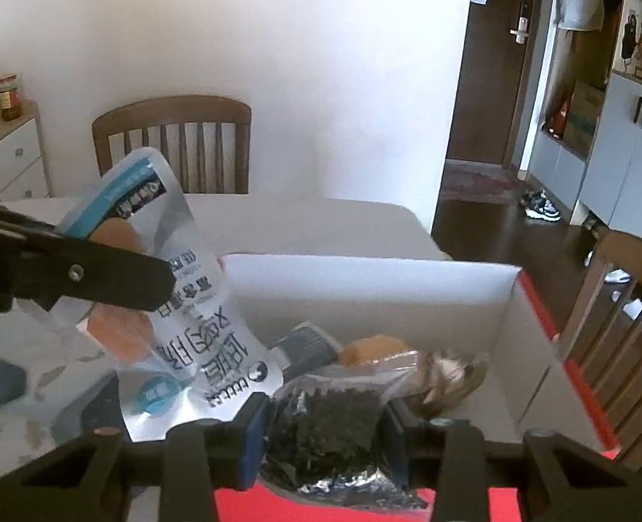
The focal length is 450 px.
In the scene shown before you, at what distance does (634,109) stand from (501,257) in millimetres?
1071

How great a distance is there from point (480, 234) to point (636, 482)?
94.06 inches

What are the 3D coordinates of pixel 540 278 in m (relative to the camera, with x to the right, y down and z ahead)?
(1.038, 0.072, 2.006)

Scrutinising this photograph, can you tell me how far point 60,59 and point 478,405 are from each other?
1.387 m

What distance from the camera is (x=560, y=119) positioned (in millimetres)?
2513

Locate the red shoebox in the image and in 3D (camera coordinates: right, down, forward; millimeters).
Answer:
(534, 306), at (183, 37, 363)

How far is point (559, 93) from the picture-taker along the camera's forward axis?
2599mm

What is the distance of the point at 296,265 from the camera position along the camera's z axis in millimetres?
393

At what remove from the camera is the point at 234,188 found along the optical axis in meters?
1.348

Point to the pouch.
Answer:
(189, 318)

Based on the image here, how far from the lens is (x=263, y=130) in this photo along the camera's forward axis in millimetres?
1319

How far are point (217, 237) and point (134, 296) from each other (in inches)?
19.44

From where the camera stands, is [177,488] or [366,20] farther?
[366,20]

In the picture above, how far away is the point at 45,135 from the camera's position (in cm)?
123.2

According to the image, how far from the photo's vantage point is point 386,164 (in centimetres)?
140.2

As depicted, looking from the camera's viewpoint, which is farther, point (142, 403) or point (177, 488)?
point (142, 403)

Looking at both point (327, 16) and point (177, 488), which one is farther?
point (327, 16)

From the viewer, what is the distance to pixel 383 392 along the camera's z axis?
126 mm

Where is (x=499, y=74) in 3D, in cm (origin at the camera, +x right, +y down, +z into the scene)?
(119.5, -128.4, 276.8)

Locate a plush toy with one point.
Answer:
(377, 352)
